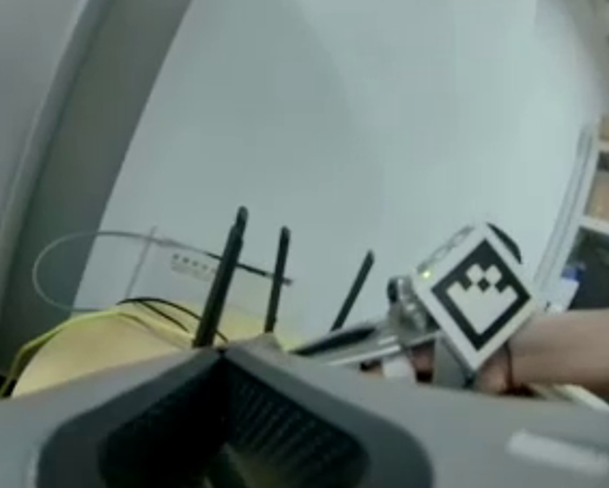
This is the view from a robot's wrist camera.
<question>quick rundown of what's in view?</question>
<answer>Black antenna-like rods, a cube with a printed marker, someone's arm, some cables, a power strip, shelving and a dark grey casing in front.</answer>
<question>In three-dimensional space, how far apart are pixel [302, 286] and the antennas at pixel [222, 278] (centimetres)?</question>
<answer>48.7</answer>
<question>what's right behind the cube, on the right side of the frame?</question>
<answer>a person's arm</answer>
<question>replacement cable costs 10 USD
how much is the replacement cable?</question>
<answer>10 USD</answer>
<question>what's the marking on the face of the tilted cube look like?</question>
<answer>It's a blocky black and white marker pattern with a black diamond-shaped border.</answer>
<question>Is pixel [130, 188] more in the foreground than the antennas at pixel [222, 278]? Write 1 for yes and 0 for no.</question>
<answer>0</answer>
